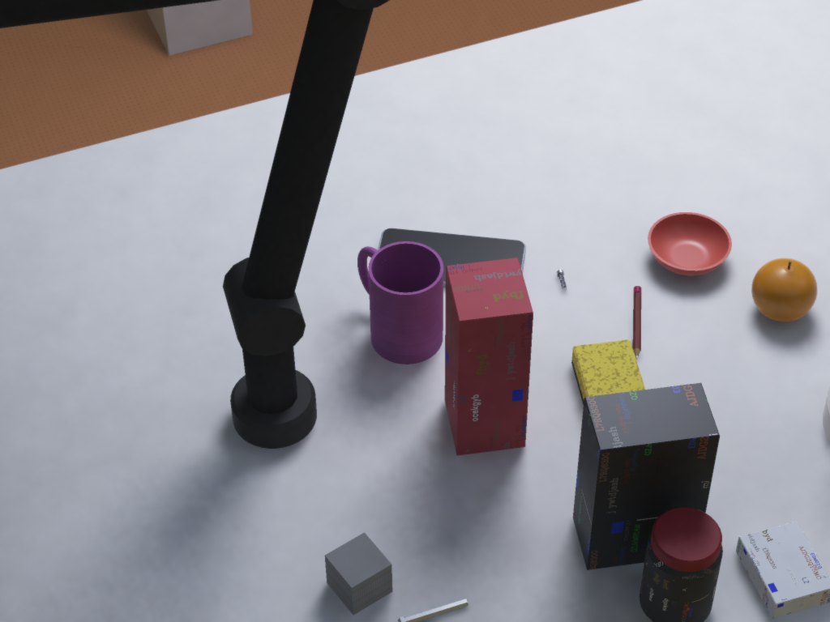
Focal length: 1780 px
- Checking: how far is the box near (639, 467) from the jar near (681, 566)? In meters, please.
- approximately 0.09 m
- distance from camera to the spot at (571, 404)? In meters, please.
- approximately 1.74 m
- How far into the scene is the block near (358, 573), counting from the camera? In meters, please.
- approximately 1.55 m
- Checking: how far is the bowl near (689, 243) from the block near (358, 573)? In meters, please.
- approximately 0.56 m
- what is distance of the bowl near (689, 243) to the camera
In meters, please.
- approximately 1.89 m
